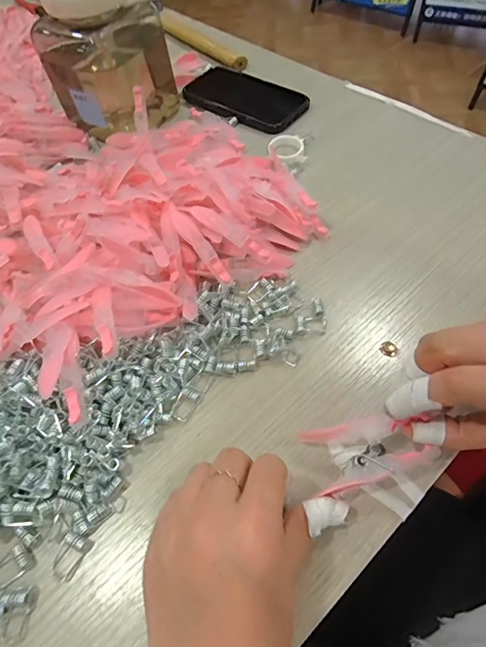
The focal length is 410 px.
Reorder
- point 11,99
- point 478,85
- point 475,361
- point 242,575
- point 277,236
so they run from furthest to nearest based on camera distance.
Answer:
point 478,85 > point 11,99 > point 277,236 > point 475,361 > point 242,575

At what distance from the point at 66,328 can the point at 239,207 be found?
169mm

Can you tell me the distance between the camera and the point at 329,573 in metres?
0.225

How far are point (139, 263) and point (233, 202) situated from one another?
97 millimetres

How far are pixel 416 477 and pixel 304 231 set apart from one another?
21.1cm

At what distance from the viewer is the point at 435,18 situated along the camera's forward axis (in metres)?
2.018

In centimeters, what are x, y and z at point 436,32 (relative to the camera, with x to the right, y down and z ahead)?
(98.6, -148.7, 205.9)

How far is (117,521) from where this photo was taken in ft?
0.838

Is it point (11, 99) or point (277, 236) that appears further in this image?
point (11, 99)

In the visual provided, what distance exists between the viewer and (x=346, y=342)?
0.993 feet

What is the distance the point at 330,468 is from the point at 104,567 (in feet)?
0.476

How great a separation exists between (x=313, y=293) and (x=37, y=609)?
0.268m

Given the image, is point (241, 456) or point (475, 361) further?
point (241, 456)

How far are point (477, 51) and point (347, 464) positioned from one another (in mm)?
2359

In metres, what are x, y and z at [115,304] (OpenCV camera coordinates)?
(-0.096, -0.015, 0.312)

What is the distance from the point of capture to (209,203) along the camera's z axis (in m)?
0.359

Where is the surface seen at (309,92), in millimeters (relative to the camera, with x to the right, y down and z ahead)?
(80, -277, 488)

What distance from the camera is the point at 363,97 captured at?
47.7cm

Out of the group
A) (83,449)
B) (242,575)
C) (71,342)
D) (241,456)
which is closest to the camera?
(242,575)

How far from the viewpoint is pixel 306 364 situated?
0.975ft

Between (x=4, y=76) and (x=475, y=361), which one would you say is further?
(x=4, y=76)

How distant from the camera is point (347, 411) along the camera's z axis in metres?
0.272

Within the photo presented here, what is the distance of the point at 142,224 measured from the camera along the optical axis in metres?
0.345
